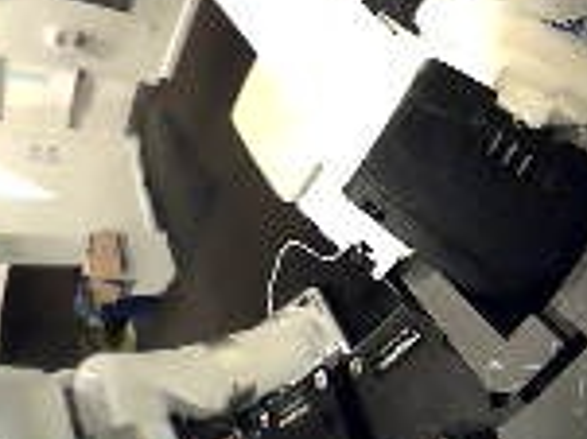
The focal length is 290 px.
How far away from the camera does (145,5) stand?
217.9cm

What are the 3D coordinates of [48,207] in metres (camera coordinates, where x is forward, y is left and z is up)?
(2.452, 2.479, -0.015)

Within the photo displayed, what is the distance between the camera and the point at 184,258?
253.0cm

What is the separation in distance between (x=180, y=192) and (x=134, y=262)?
2.634 feet

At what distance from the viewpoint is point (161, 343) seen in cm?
307.2

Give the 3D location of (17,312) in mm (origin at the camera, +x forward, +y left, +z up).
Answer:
(3140, 3786, -1613)

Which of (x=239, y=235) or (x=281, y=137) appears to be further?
(x=239, y=235)

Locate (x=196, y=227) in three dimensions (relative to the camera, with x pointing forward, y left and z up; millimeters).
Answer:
(2339, 774, -83)

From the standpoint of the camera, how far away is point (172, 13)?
2384 millimetres

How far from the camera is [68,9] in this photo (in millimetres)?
1815

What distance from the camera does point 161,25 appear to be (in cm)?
242.5

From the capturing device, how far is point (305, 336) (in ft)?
1.437

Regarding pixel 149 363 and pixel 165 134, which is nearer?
pixel 149 363

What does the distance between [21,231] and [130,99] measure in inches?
82.59

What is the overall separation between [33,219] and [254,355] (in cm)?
310.4

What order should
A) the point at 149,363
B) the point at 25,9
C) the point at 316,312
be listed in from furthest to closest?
the point at 25,9
the point at 316,312
the point at 149,363

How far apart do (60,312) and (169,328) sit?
7.249 feet

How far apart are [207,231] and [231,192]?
43.8 centimetres

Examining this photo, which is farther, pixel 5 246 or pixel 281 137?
pixel 5 246

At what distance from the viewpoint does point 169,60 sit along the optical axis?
277.3 cm

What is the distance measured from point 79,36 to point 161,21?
0.881 meters

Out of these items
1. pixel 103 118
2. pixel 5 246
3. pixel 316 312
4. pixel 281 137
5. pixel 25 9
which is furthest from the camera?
pixel 103 118

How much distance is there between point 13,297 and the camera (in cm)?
319.8
